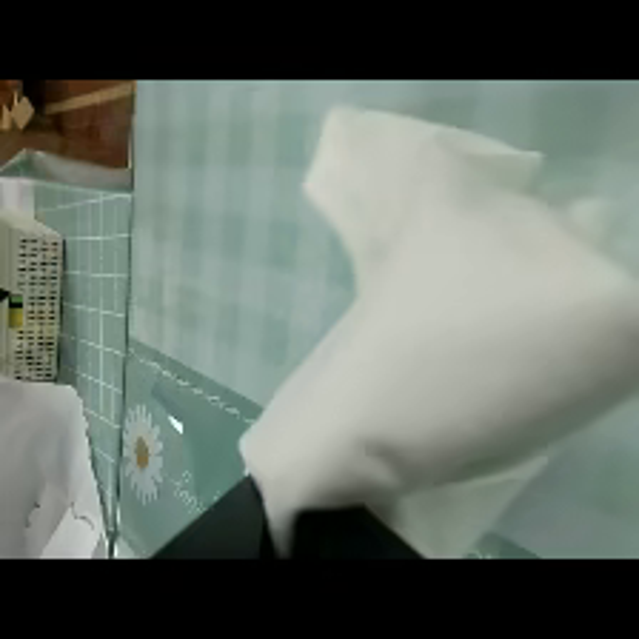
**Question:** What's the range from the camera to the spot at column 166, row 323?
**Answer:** 71.1 cm

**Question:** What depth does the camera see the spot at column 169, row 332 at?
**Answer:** 70.7 cm

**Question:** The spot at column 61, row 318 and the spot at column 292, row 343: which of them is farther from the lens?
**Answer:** the spot at column 61, row 318

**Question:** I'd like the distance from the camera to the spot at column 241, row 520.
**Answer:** 15.1 cm

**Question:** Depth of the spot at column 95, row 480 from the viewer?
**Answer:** 91.3 cm

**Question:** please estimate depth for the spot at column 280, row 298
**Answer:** 53.2 cm

